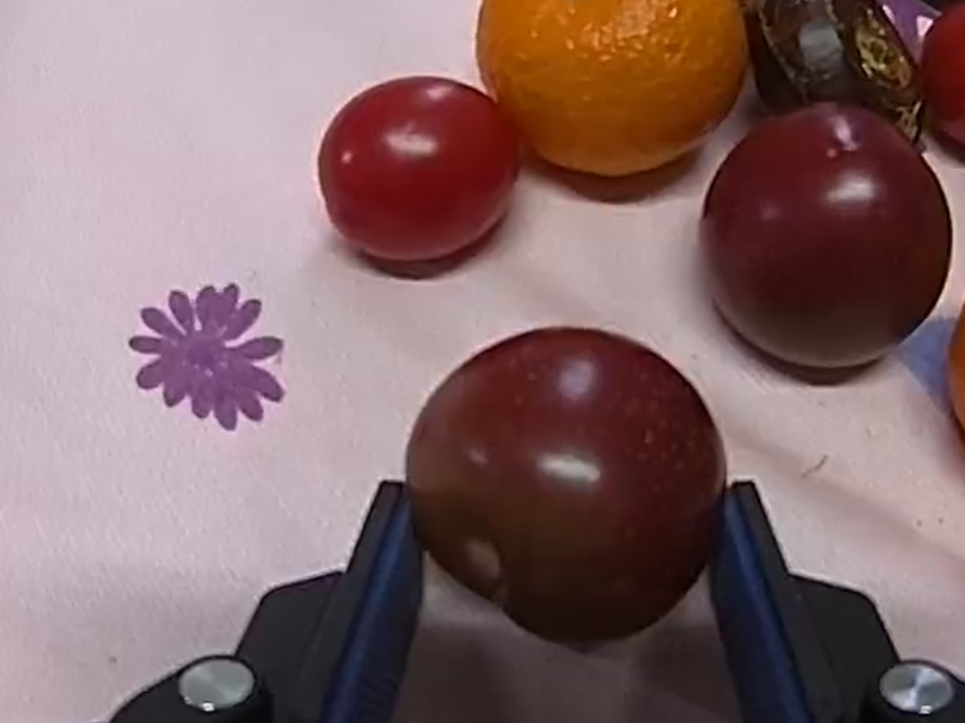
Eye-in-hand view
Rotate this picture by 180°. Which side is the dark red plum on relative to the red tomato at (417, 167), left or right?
left
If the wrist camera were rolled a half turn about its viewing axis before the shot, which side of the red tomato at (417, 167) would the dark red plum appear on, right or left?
left
